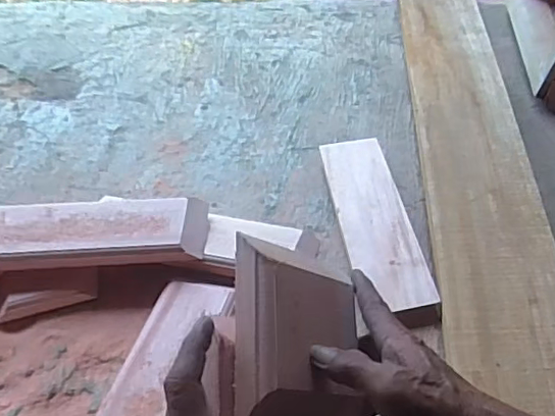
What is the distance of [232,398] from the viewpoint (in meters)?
0.38

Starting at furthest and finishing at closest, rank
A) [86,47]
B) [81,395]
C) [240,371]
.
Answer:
[86,47] > [81,395] > [240,371]

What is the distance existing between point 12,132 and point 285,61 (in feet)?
1.86

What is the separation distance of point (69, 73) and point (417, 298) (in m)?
0.97

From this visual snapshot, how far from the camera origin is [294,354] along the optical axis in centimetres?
38.7

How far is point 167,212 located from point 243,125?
0.33 metres

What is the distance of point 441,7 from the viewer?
53.29 inches

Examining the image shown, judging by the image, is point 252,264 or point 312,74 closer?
point 252,264

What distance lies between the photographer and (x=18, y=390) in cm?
82.5

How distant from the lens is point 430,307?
2.634ft

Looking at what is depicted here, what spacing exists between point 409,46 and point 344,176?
1.481 ft

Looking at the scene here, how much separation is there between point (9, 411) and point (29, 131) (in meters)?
0.62

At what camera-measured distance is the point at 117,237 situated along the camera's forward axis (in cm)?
89.4

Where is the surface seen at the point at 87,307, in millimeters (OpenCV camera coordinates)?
(-275, 150, 911)

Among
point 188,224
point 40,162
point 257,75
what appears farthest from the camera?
point 257,75

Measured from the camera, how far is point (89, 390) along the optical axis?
815mm

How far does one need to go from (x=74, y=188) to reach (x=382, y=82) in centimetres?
63.9

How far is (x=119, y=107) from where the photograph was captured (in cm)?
126.6

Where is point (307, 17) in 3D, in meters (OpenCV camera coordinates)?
(0.082, -0.470, 1.450)

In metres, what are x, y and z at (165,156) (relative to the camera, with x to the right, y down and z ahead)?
(-0.200, -0.094, 1.134)

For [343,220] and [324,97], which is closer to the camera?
[343,220]

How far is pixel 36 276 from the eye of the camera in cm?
89.9

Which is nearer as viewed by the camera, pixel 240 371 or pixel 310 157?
pixel 240 371
